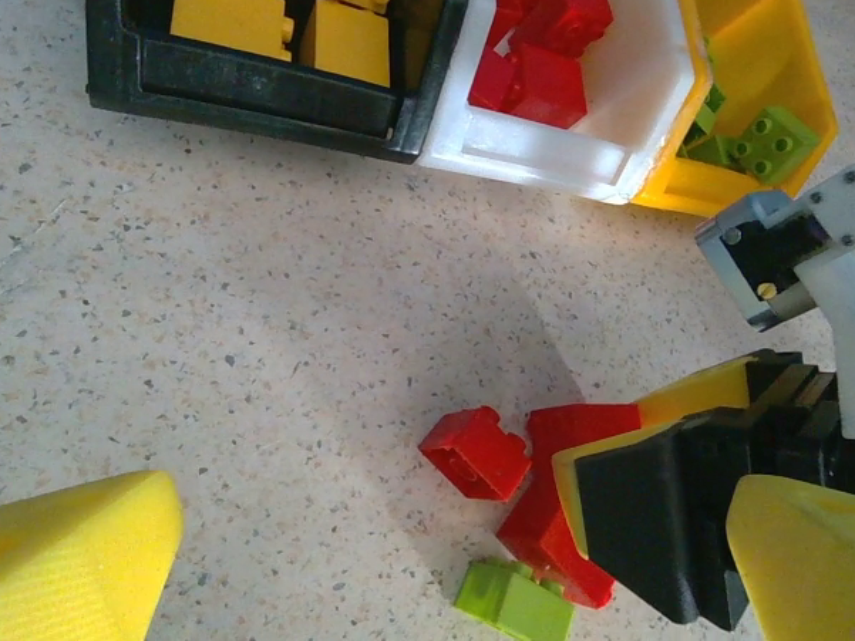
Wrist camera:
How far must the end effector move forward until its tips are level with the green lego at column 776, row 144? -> 249 mm
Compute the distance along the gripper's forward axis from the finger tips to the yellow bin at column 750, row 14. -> 336 mm
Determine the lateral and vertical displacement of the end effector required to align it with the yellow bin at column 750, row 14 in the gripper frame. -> 190 mm to the right, 76 mm up
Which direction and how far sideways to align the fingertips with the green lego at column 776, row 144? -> 179 mm to the right
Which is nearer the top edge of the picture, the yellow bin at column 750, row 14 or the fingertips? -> the yellow bin at column 750, row 14
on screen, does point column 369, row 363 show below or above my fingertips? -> above
